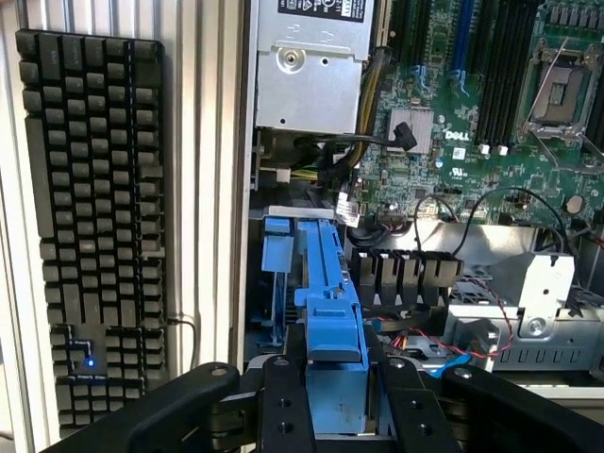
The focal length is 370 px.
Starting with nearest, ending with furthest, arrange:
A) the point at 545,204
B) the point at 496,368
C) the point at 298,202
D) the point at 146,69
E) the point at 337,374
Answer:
the point at 337,374
the point at 298,202
the point at 146,69
the point at 496,368
the point at 545,204

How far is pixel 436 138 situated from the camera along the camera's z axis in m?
0.39

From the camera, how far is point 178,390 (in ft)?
0.32

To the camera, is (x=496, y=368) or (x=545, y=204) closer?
(x=496, y=368)

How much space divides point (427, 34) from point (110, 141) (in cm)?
32.3

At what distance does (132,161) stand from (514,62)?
395mm

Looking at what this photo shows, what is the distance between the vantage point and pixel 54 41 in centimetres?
32.4

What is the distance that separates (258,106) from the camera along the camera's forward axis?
0.737ft

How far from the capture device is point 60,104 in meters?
0.34

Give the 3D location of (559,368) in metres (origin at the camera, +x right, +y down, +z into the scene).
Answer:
(0.264, 0.142, 0.377)

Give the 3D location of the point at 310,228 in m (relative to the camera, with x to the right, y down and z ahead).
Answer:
(0.005, -0.001, 0.241)

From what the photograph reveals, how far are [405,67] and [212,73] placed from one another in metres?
0.19

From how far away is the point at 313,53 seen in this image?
0.22 meters

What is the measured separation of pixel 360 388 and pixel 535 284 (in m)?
0.31

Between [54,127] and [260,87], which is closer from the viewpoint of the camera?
[260,87]

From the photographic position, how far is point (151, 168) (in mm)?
363

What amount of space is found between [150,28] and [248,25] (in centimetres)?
20.4

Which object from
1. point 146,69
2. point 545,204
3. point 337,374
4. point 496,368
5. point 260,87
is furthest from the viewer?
point 545,204

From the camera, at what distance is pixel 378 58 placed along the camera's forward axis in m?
0.29

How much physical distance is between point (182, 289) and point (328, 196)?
0.680 feet

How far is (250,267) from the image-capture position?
0.911 ft

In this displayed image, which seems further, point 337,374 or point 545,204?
point 545,204

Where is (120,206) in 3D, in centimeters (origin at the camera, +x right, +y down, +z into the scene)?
(-18.1, -2.4, 36.8)
